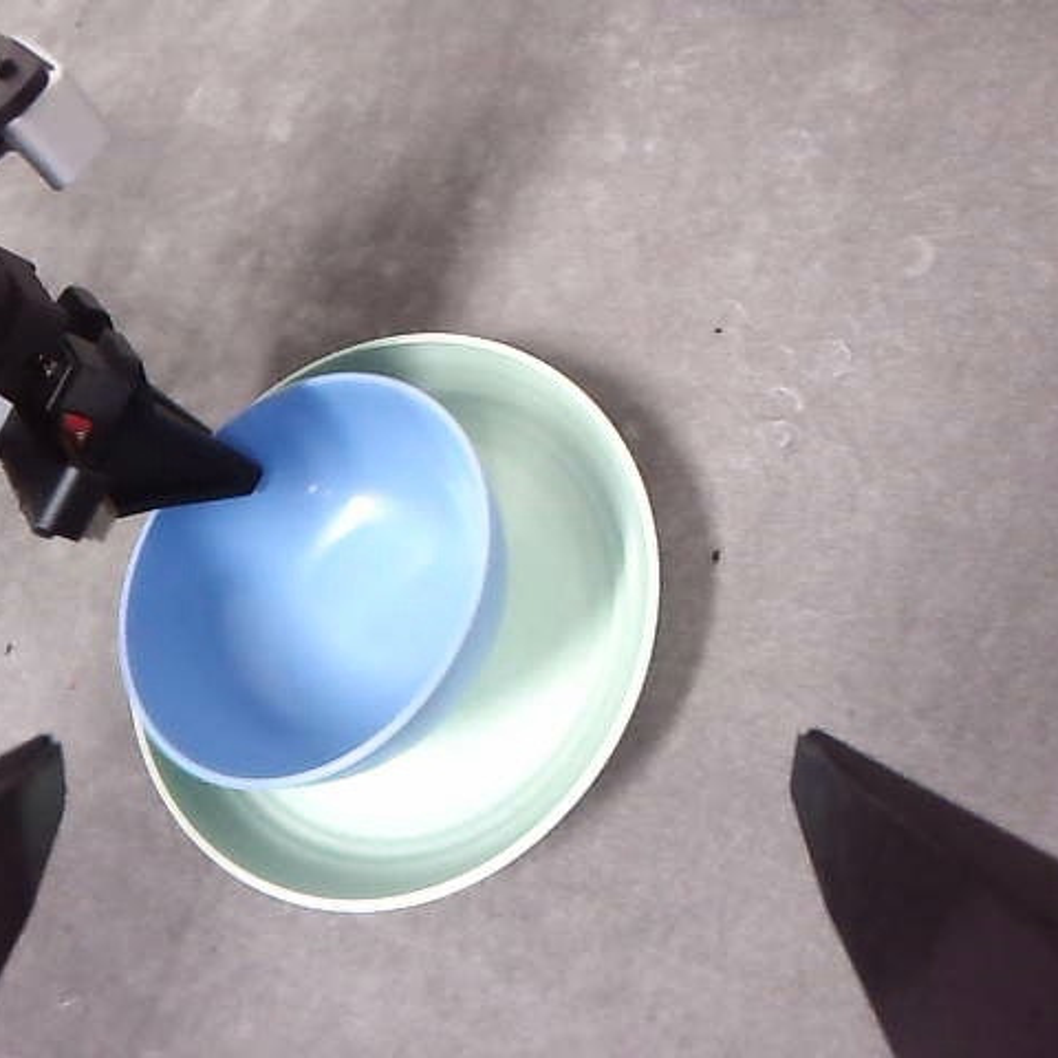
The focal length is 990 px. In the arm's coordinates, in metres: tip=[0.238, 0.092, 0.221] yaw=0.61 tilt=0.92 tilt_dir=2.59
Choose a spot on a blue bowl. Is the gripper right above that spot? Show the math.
Blue bowl: pixel (309, 616)
Spot straight below the gripper: (744, 904)
Offset right in the image ≈ -0.133 m
Offset up in the image ≈ 0.098 m
Image right, in the arm's axes = (cos(yaw), sin(yaw)) = (cos(0.61), sin(0.61)) = (0.820, 0.573)
Image up, in the arm's axes = (-sin(yaw), cos(yaw)) = (-0.573, 0.820)
Move = offset right · image right + offset up · image up = -0.133 · (0.820, 0.573) + 0.098 · (-0.573, 0.820) = (-0.165, 0.004) m
New position = tip + move = (0.238, 0.092) + (-0.165, 0.004) = (0.073, 0.096) m
Distance to move = √((-0.165)² + 0.004²) = 0.165 m
Lined up (within 0.02 m)? 0.165 ≥ 0.02, so no
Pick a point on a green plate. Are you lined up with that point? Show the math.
Green plate: pixel (406, 832)
Spot straight below the gripper: (744, 904)
Offset right in the image ≈ -0.105 m
Offset up in the image ≈ 0.025 m
Image right, in the arm's axes = (cos(yaw), sin(yaw)) = (cos(0.61), sin(0.61)) = (0.820, 0.573)
Image up, in the arm's axes = (-sin(yaw), cos(yaw)) = (-0.573, 0.820)
Move = offset right · image right + offset up · image up = -0.105 · (0.820, 0.573) + 0.025 · (-0.573, 0.820) = (-0.100, -0.040) m
New position = tip + move = (0.238, 0.092) + (-0.100, -0.040) = (0.138, 0.052) m
Distance to move = √((-0.100)² + (-0.040)²) = 0.108 m
Lined up (within 0.02 m)? 0.108 ≥ 0.02, so no
